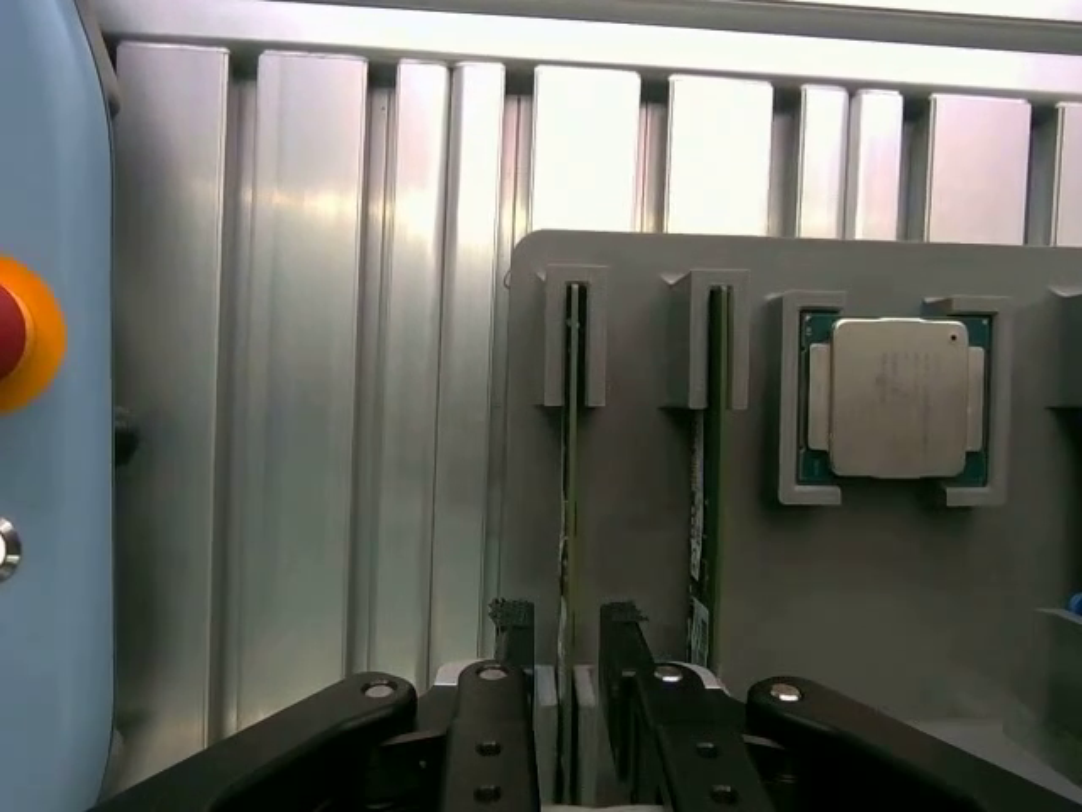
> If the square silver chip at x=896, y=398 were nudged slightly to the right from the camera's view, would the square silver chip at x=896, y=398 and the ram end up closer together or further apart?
Further apart.
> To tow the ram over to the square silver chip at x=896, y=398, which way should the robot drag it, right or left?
Right.
